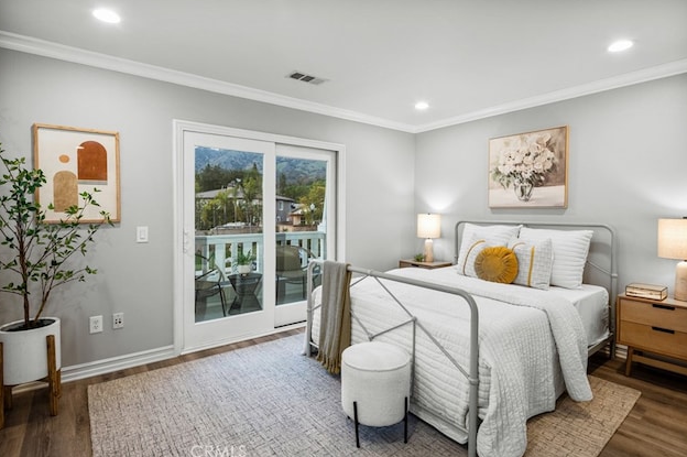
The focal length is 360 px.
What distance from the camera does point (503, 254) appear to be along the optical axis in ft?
10.7

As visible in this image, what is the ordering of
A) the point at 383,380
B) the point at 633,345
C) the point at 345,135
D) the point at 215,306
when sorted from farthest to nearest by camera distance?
the point at 345,135, the point at 215,306, the point at 633,345, the point at 383,380

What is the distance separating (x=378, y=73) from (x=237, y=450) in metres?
2.95

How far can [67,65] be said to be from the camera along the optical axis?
9.07 ft

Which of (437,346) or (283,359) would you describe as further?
(283,359)

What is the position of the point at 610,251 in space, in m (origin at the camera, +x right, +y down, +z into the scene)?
(2.45, 0.21, 3.34)

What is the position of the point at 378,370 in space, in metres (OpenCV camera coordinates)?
(0.19, 0.77, 1.98)

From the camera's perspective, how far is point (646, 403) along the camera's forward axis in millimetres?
2490

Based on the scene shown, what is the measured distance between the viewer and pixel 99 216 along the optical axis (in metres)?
2.89

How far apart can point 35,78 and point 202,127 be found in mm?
1180

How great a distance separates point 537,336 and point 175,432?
88.5 inches

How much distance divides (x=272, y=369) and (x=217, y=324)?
87 cm

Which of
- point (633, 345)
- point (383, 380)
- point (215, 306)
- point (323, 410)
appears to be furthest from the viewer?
point (215, 306)

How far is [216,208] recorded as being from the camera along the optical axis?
3511 mm

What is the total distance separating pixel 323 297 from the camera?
9.65 ft

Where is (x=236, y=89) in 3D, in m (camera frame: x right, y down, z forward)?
(-1.04, -1.34, 3.52)

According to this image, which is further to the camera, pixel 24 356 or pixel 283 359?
pixel 283 359

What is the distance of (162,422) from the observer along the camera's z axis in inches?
89.3

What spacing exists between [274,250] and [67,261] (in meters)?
1.76

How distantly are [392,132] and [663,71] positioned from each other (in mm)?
2761

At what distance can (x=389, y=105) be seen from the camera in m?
4.09

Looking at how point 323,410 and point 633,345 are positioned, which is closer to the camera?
point 323,410

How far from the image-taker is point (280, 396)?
2554 millimetres
